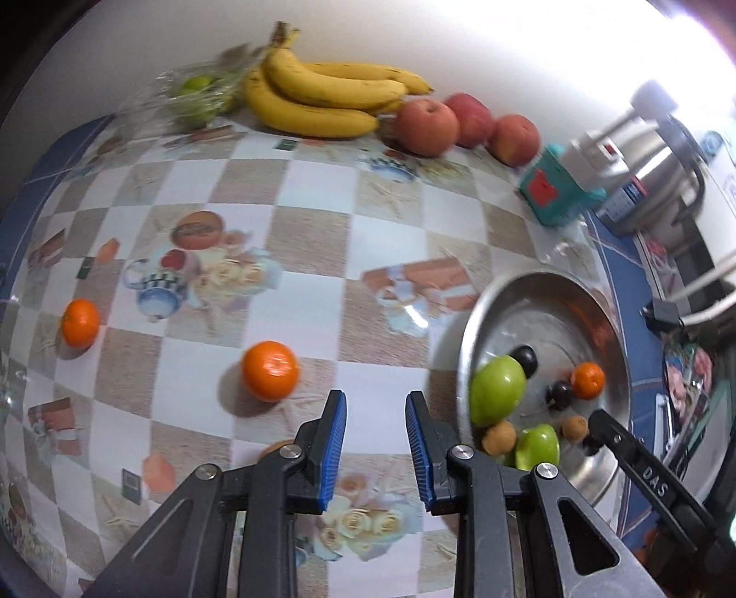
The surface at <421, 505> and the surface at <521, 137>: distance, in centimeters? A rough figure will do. 42
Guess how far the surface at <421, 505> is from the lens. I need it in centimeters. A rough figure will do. 17
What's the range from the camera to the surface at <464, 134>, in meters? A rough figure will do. 0.28
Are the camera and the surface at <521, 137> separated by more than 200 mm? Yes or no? yes
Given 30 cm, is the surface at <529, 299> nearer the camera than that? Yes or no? yes
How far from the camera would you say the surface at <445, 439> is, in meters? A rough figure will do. 0.08
